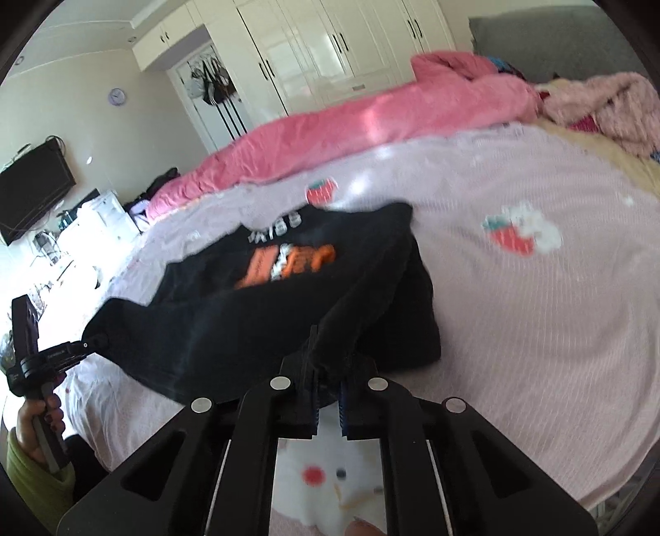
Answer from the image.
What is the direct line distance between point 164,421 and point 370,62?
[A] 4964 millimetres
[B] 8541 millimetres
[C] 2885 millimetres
[C] 2885 millimetres
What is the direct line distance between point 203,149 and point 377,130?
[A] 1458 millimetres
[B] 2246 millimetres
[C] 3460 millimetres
[C] 3460 millimetres
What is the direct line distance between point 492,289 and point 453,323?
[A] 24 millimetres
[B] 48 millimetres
[B] 48 millimetres
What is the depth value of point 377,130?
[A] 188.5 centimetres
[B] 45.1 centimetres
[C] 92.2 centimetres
[B] 45.1 centimetres
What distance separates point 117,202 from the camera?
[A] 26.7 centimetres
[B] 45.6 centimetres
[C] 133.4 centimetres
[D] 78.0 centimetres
[C] 133.4 centimetres
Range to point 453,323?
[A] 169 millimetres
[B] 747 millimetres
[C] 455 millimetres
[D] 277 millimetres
[A] 169 millimetres
